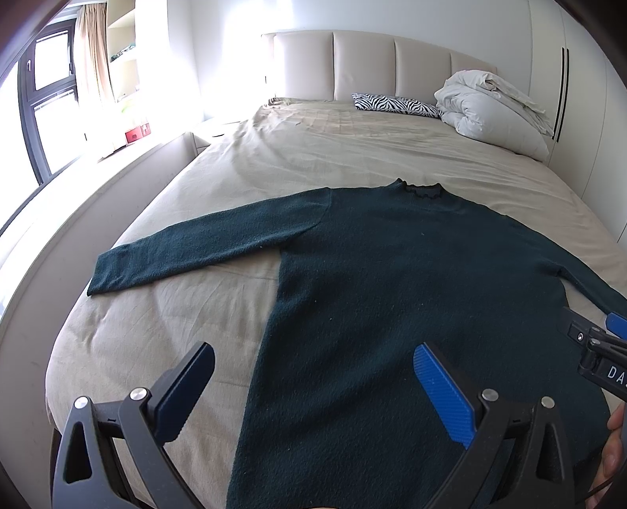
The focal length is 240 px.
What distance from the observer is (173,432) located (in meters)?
0.06

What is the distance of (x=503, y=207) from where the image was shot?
436mm

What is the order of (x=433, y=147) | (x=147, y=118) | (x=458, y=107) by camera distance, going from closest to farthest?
(x=433, y=147), (x=458, y=107), (x=147, y=118)

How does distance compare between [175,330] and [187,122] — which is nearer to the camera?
[175,330]

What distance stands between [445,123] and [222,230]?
148.3 cm

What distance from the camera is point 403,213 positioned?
36.6cm

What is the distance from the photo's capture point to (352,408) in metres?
0.17

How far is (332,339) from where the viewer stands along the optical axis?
218 mm

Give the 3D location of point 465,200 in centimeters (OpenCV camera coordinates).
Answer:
(31.1, -11.7, 41.9)

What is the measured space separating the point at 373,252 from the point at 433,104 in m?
1.67

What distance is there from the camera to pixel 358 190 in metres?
0.42

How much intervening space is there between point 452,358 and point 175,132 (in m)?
1.97

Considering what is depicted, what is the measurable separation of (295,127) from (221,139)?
0.903 ft

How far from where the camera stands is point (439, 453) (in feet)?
0.41

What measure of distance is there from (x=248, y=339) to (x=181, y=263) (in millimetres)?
150

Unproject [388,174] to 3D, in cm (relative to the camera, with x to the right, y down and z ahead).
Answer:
(16.4, -17.8, 49.8)

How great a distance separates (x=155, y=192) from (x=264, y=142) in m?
1.02

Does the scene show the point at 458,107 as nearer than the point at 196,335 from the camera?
No

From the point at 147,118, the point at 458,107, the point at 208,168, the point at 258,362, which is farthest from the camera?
the point at 147,118

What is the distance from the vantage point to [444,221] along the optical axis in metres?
0.36

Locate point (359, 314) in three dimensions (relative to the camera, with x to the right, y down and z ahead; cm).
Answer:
(4.6, 6.0, 23.7)

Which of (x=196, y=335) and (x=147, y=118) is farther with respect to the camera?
(x=147, y=118)

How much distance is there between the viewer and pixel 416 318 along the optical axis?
0.755ft
